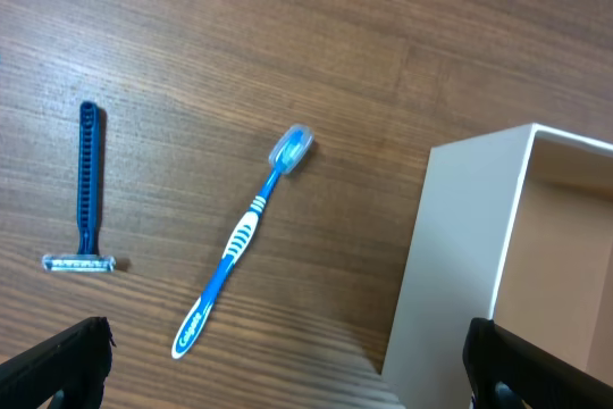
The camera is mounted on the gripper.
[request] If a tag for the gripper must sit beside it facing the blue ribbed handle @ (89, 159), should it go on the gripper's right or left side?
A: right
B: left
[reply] B
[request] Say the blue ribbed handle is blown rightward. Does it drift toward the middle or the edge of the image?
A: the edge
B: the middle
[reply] B
